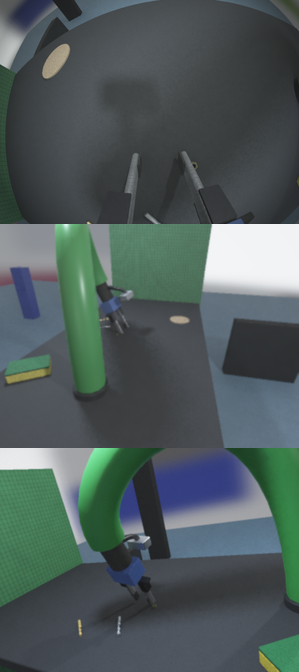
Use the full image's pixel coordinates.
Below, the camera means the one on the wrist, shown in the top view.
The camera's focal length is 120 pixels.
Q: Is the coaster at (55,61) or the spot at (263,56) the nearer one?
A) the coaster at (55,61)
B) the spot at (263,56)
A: B
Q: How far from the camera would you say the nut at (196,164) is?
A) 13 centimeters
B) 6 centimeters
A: A
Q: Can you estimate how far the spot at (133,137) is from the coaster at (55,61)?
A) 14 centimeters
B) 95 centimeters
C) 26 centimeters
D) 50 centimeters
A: C
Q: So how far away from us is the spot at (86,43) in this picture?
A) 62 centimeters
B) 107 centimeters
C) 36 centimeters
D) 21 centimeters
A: D
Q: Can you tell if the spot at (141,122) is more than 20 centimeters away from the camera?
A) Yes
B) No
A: B
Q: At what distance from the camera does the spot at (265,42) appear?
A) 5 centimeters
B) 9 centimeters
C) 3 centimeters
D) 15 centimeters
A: D
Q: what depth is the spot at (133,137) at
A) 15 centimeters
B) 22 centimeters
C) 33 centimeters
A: A
